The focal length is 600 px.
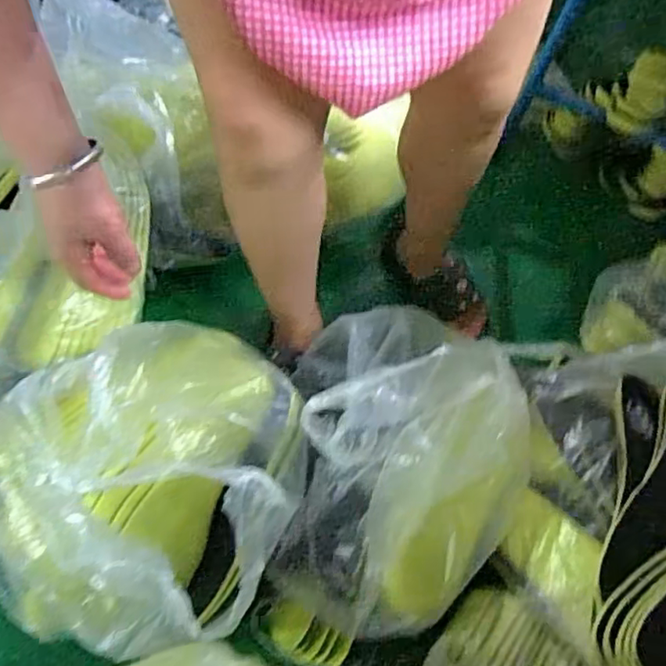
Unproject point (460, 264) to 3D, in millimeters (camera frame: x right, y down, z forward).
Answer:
(187, -101, 887)

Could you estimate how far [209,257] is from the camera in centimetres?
85.8

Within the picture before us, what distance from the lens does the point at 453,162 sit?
0.68 m

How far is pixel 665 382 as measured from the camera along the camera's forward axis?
665 millimetres

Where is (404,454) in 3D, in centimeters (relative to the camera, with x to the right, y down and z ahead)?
(6.2, 10.7, 52.5)

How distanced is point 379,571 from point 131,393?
28.4 cm

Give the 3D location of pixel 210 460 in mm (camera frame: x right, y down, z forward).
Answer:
(-117, 122, 568)

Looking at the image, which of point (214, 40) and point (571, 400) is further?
point (571, 400)

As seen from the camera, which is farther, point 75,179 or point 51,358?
point 51,358

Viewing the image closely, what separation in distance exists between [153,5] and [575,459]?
3.292ft

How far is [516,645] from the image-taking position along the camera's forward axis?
56.1 cm

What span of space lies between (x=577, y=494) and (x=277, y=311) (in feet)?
1.31

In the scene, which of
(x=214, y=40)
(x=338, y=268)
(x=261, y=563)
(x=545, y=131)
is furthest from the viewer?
(x=545, y=131)

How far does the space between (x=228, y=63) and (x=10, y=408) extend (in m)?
0.36

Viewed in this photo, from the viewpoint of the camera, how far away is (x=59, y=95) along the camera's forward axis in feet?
1.26

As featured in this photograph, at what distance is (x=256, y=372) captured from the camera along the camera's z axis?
25.49 inches

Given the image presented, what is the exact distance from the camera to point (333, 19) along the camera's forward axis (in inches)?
17.08

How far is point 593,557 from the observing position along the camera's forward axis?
57.1 centimetres

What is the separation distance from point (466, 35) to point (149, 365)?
0.40m

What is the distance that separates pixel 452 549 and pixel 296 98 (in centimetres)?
43.3

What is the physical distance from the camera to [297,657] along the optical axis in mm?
626

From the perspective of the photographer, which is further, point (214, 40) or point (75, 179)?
point (214, 40)

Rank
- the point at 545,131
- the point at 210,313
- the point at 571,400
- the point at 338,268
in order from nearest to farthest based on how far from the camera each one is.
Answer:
the point at 571,400 < the point at 210,313 < the point at 338,268 < the point at 545,131
